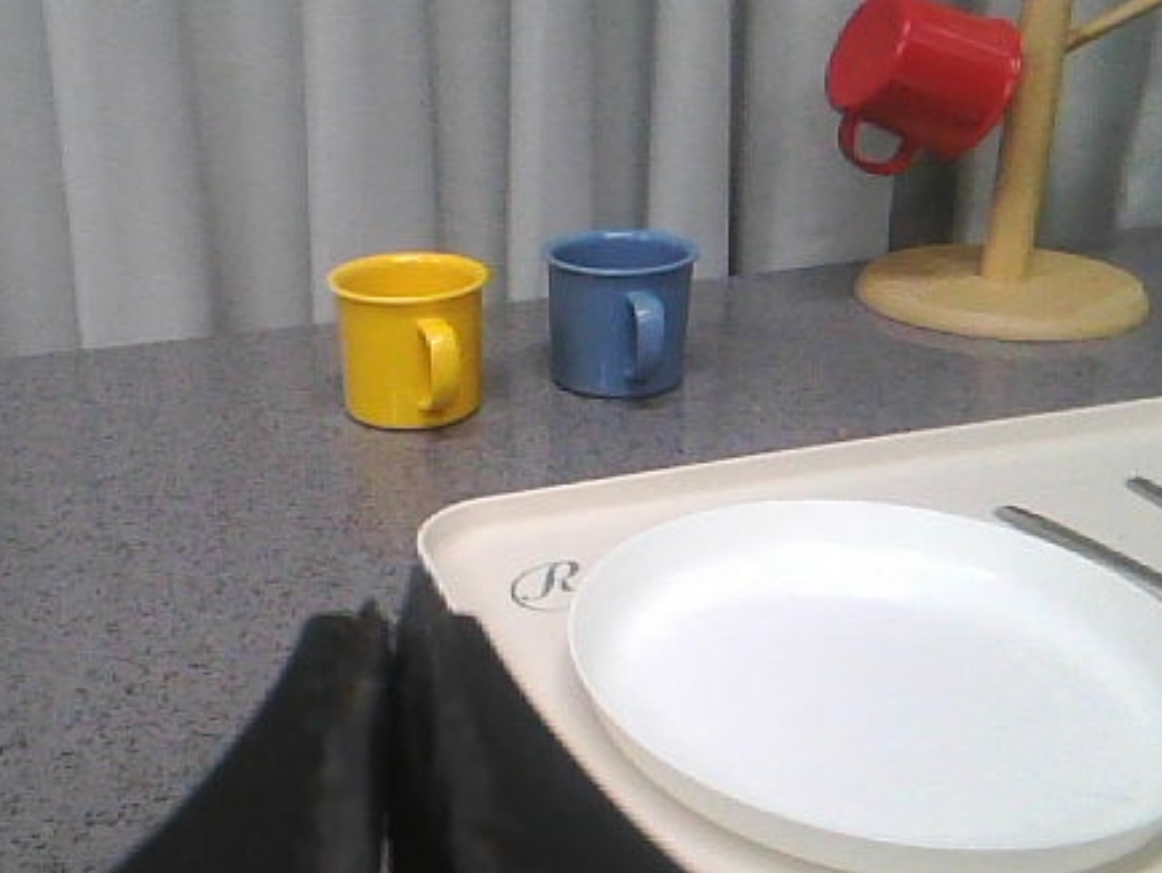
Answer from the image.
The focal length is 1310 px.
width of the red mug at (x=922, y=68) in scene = 0.096 metres
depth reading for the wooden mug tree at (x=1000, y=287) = 0.760 metres
